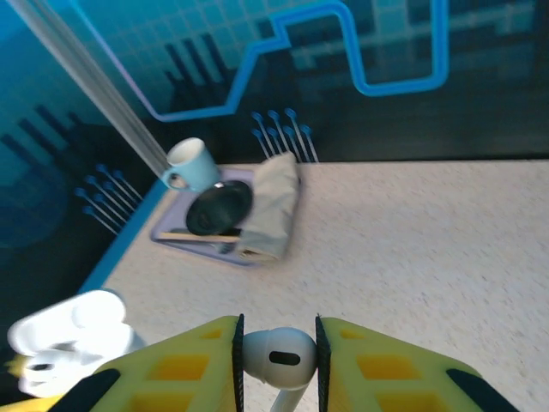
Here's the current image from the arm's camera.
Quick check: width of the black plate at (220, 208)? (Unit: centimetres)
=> It's about 15.0 cm across.
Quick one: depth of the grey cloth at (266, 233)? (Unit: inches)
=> It's about 22.3 in away.
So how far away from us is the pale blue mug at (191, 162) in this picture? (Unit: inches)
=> About 27.0 in from the camera.
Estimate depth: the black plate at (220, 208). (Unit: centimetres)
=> Roughly 69.9 cm from the viewpoint.
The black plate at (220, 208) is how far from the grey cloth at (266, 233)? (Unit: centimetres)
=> Around 17.1 cm.
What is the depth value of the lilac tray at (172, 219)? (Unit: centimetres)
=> Roughly 74.1 cm from the viewpoint.
